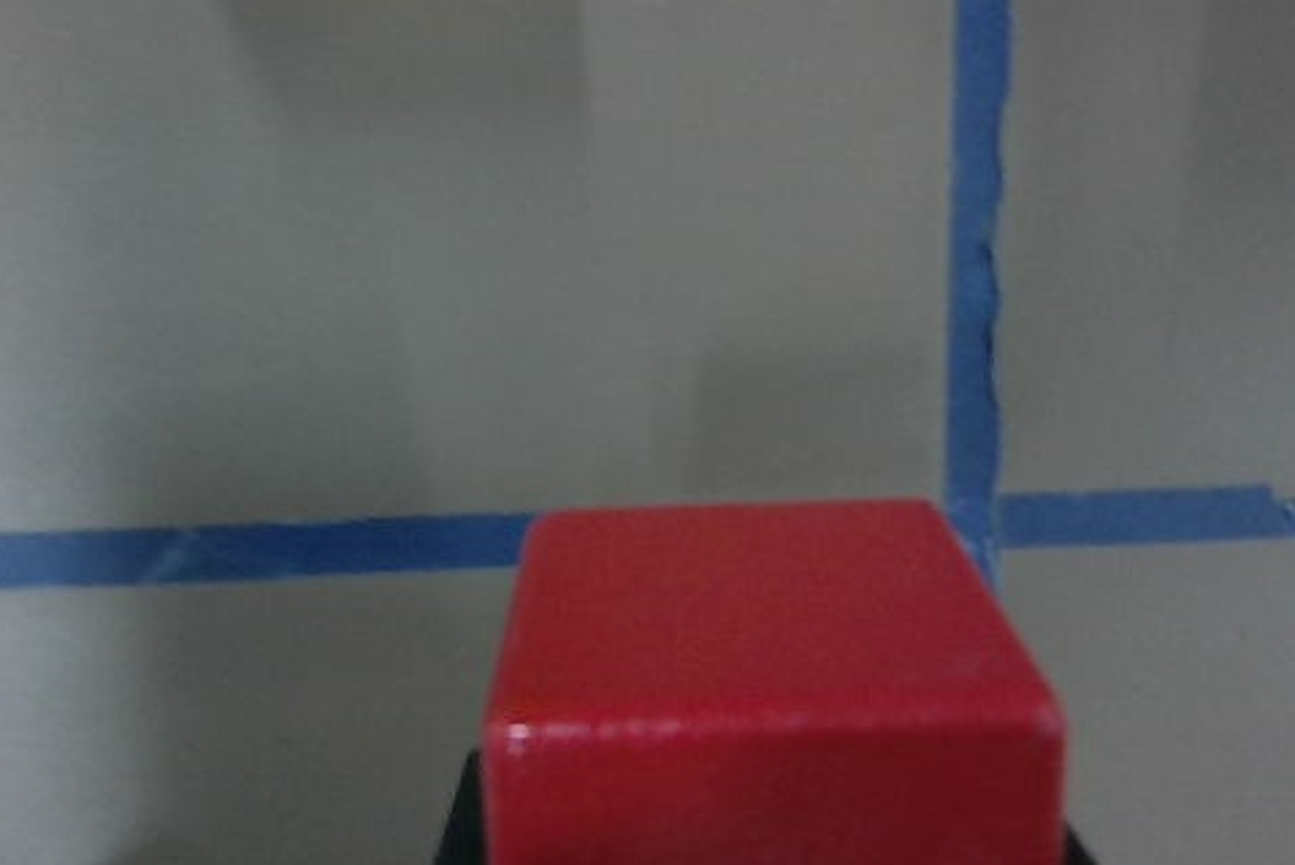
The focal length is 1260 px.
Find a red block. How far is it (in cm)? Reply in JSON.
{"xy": [776, 736], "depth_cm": 10.7}
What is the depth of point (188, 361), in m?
0.213
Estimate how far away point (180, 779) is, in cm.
22.1
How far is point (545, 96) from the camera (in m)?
0.211
